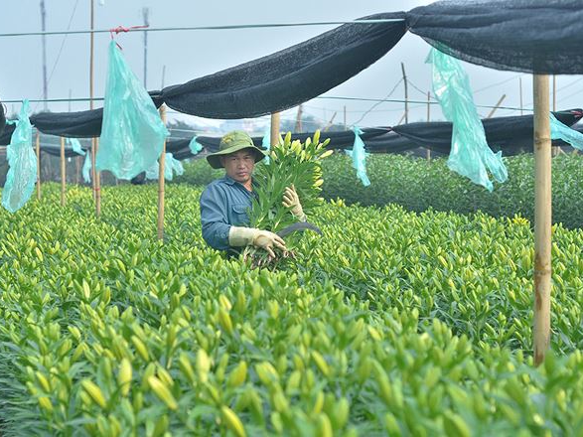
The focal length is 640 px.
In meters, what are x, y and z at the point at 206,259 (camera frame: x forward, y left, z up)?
(3.71, 0.49, -0.24)

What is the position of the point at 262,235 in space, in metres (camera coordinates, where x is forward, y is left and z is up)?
(3.70, 0.17, -0.10)

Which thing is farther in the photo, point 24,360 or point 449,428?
point 24,360

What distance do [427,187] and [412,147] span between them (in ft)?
5.76

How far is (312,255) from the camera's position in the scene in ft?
14.6

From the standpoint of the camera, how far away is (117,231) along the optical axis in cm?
586

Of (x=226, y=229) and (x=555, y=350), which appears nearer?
(x=555, y=350)

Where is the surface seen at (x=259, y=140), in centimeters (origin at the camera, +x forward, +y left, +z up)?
(1411, 70, 171)

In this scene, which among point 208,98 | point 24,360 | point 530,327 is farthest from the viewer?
point 208,98

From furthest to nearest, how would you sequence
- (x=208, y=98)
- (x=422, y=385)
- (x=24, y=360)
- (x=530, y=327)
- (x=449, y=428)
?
(x=208, y=98) → (x=530, y=327) → (x=24, y=360) → (x=422, y=385) → (x=449, y=428)

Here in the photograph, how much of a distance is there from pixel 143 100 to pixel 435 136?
3946 mm

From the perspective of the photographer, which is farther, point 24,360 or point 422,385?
point 24,360

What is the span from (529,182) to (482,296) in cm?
725

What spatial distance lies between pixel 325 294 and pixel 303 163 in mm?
1606

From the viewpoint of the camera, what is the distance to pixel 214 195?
161 inches

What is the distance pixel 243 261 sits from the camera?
11.6 feet

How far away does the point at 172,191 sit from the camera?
14655 mm

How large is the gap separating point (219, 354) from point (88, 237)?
374cm

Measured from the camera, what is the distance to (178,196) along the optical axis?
42.3 feet

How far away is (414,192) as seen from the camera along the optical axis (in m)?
12.6

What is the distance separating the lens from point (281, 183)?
3.97 metres

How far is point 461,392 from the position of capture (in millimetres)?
1439

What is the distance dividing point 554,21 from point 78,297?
2.42m
